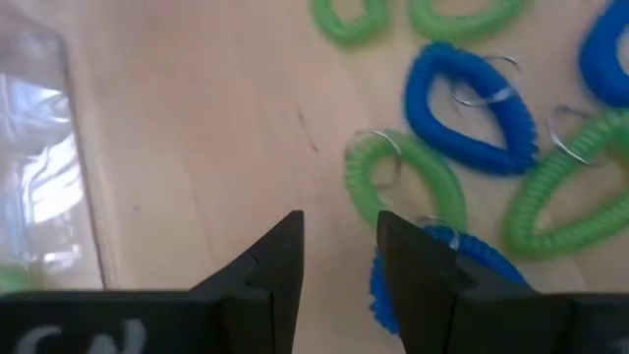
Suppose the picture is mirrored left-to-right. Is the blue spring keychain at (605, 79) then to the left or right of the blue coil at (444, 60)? Left.
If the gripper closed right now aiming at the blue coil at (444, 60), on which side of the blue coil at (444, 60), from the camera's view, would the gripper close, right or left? Left.
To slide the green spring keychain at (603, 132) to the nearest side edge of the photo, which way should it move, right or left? Right.
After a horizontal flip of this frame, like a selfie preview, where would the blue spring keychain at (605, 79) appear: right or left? Left.
